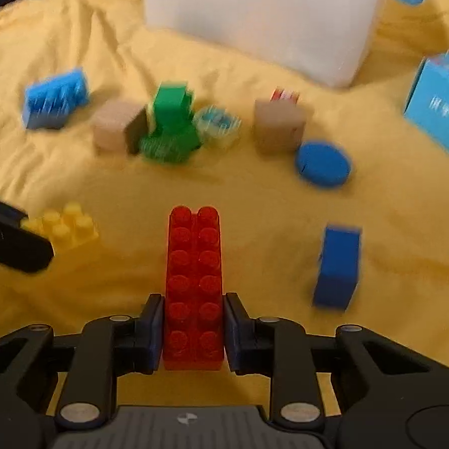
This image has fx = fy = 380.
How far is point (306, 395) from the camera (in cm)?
6.1
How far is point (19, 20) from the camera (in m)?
0.374
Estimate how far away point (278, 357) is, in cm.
7.8
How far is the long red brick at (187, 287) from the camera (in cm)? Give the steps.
Real size ~ 2.0 cm
Edges: (165, 288), (223, 287)
Apparent size = sqrt((223 - 165)**2 + (288 - 287)**2) = 58 px
Depth = focal length * real size / apparent size = 380 * 2.0 / 58 = 13.1 cm
